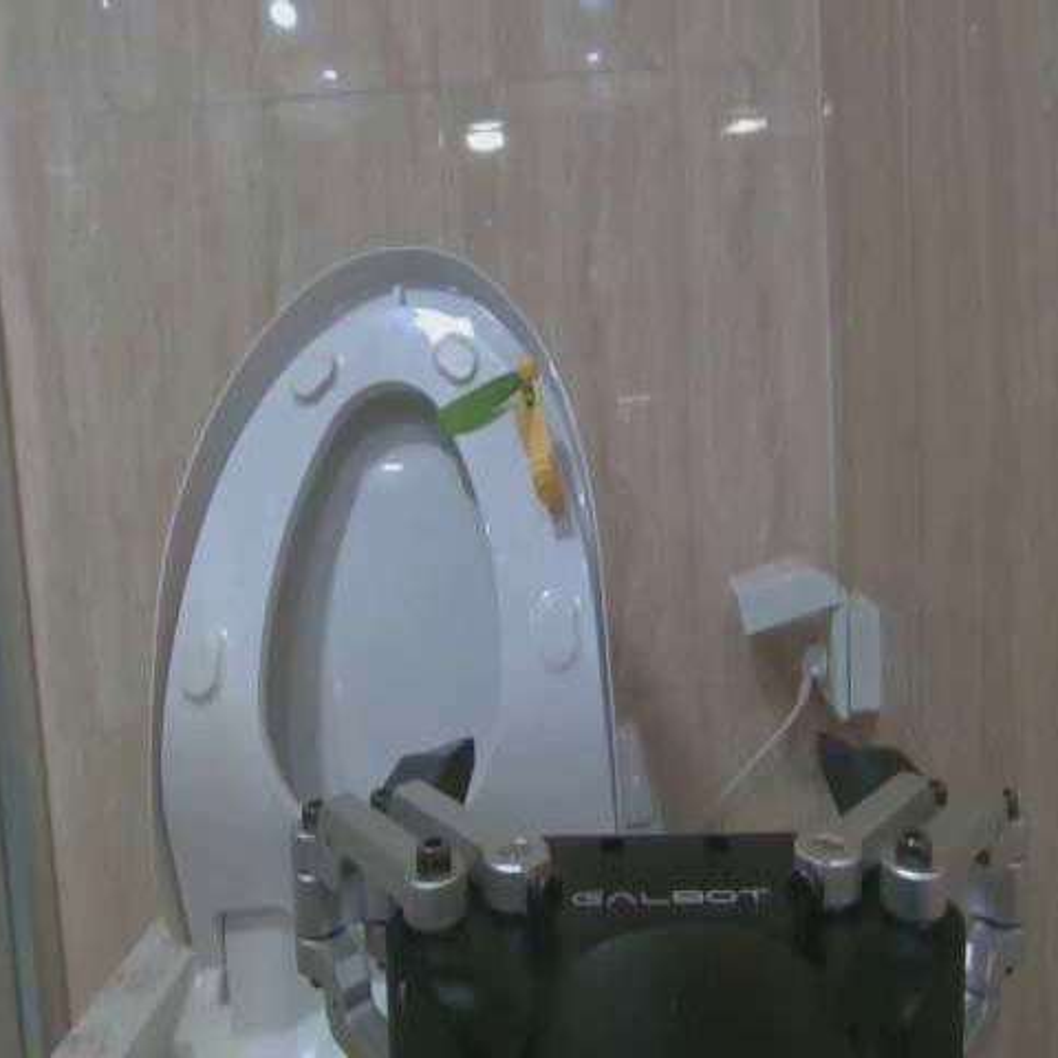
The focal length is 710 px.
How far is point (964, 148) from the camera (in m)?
0.575
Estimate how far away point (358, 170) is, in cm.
90.6
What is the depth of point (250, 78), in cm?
89.7
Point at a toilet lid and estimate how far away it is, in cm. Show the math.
Location: (378, 596)
Edge pixels: (157, 613), (599, 582)
Size in the image = √((599 − 157)² + (613 − 582)²) = 443 px
Actual size ≈ 37.0 cm
Depth = focal length × actual size ÷ size in the image = 710 × 37.0 ÷ 443 = 59.3 cm
